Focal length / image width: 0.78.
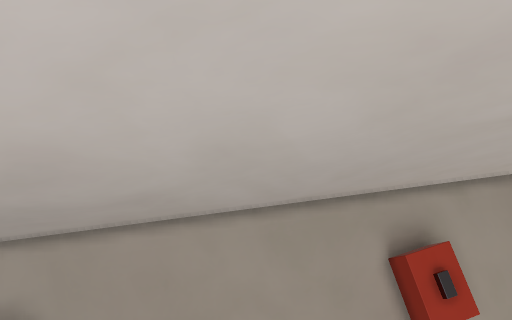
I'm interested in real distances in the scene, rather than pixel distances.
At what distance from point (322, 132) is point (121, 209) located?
0.457 m

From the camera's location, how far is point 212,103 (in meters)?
0.415

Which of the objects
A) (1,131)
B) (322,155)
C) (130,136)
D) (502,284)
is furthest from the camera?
(502,284)

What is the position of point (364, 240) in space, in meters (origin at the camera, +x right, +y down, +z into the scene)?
(0.286, 0.212, 1.060)

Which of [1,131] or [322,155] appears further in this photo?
[322,155]

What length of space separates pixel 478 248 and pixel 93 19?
3.805 feet

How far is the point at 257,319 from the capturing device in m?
0.953

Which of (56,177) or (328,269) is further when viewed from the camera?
(328,269)

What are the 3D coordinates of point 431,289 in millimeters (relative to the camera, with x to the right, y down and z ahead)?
(417, 307, 956)

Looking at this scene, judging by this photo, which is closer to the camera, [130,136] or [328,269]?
[130,136]

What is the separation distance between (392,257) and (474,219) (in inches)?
11.65

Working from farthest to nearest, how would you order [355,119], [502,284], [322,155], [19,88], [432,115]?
[502,284] → [322,155] → [432,115] → [355,119] → [19,88]

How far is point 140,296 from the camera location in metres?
0.925

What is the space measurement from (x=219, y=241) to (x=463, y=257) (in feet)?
2.179

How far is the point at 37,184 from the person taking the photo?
57.0 cm

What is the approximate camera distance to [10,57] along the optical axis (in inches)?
11.39

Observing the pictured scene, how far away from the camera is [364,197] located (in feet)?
3.606

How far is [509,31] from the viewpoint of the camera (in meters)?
0.374

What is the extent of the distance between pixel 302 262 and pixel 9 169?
0.711 m

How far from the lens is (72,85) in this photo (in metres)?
0.338

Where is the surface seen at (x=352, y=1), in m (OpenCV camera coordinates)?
(0.070, -0.115, 0.293)

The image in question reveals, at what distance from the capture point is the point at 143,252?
95.6 centimetres

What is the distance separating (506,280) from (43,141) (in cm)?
117.6
